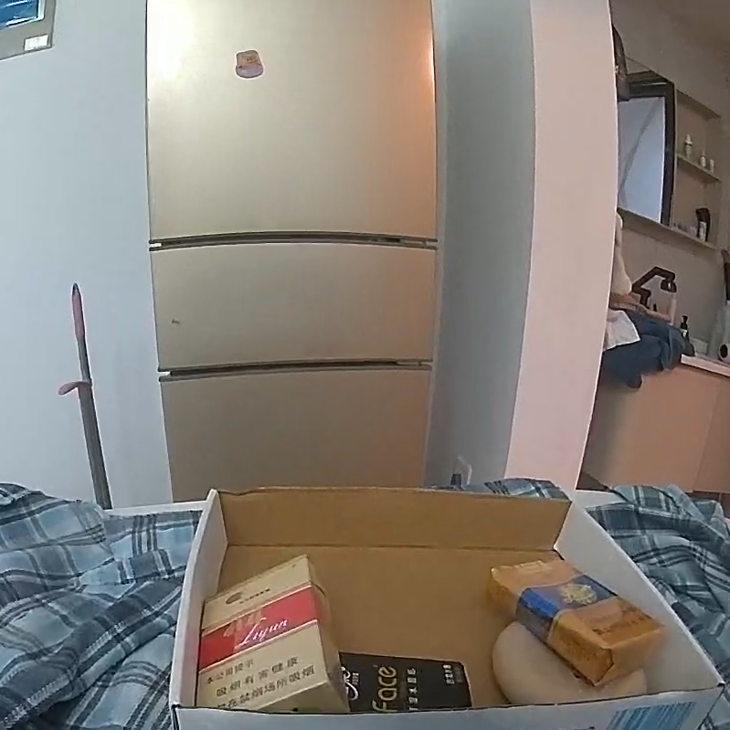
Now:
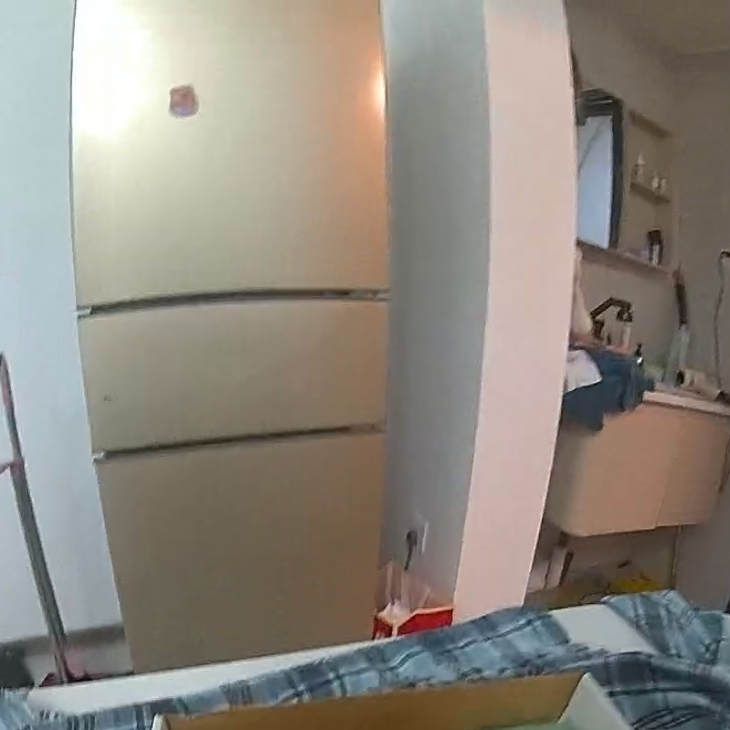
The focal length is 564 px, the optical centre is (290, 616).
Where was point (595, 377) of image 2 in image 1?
[634, 337]
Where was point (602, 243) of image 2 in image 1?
[653, 218]
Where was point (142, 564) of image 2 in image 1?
[199, 476]
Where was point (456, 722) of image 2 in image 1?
[460, 526]
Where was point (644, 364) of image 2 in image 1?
[689, 335]
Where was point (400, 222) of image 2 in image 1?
[453, 185]
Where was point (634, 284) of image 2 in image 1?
[683, 259]
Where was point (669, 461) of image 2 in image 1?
[707, 427]
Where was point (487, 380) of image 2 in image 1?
[529, 331]
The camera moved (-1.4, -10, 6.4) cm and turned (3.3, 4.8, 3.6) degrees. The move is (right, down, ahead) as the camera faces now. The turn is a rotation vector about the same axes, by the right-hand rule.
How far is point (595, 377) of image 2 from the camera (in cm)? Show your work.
Same point in image 1: (634, 337)
Lens distortion: too large to triangulate
Depth by eye ≈ 108.7 cm
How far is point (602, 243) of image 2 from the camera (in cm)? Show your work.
Same point in image 1: (653, 218)
Lens distortion: too large to triangulate
Depth by eye ≈ 132.5 cm
